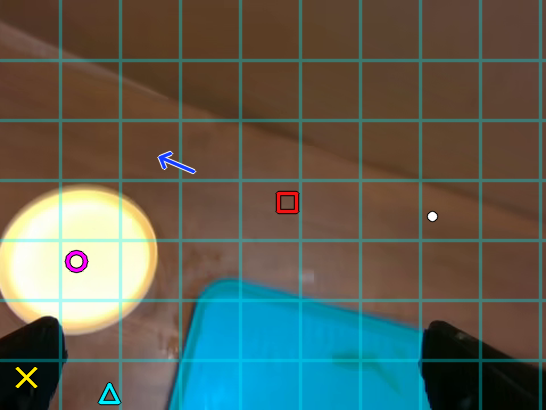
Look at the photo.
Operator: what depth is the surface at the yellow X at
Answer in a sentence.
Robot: The surface at the yellow X appears at a camera distance of 75 mm.
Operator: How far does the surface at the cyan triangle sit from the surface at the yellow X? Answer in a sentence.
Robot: The 3D distance between the surface at the yellow X and the surface at the cyan triangle comes to 399 mm.
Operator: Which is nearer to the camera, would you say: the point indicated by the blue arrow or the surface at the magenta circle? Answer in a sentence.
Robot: Of the point indicated by the blue arrow and the surface at the magenta circle, nearest the camera position is the surface at the magenta circle.
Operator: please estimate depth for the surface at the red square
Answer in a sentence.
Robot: From where the picture was taken, the surface at the red square is about 618 mm away.
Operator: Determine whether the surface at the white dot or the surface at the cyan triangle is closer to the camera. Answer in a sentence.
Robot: Of the surface at the white dot and the surface at the cyan triangle, the lower depth value goes to the surface at the cyan triangle.
